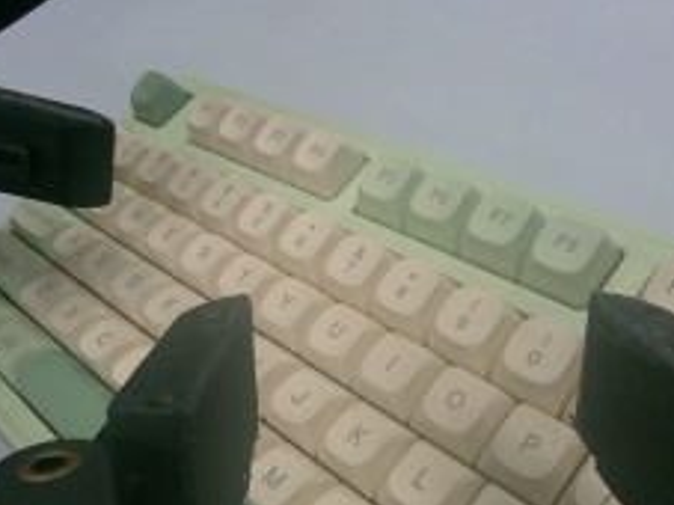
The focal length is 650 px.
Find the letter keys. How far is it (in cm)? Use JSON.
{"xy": [420, 417], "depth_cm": 14.6}
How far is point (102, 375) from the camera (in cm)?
18.0
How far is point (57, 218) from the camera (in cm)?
22.6
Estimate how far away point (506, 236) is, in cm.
15.8
